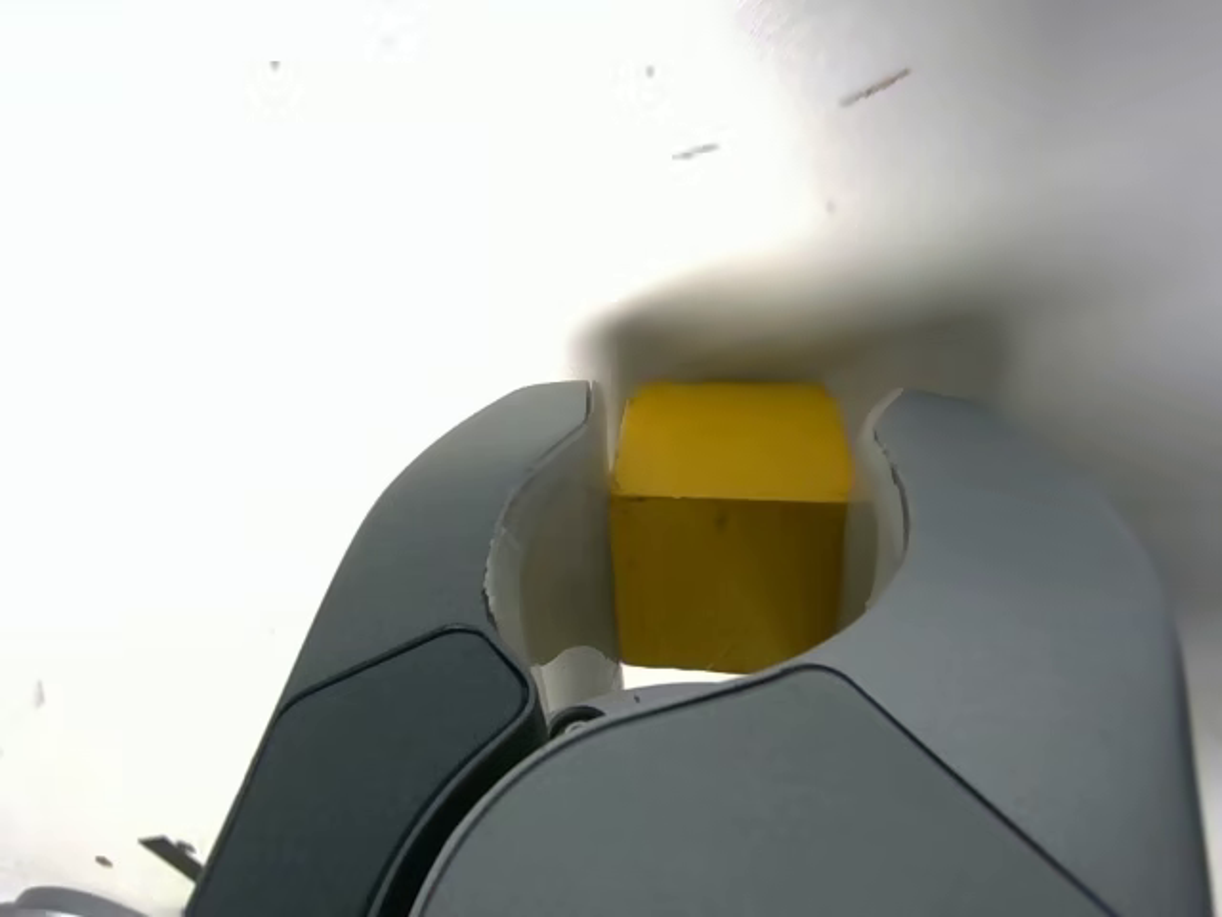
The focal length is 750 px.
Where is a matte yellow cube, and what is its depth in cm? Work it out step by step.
Location: (730, 522)
Opposite edges: (609, 524), (844, 530)
Size in the image = sqrt((844 - 609)^2 + (530 - 524)^2) = 235 px
Actual size ≈ 3.6 cm
Depth = focal length * actual size / size in the image = 750 * 3.6 / 235 = 11.5 cm
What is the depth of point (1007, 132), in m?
0.121
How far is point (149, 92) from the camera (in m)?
0.143
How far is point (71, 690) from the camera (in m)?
0.277
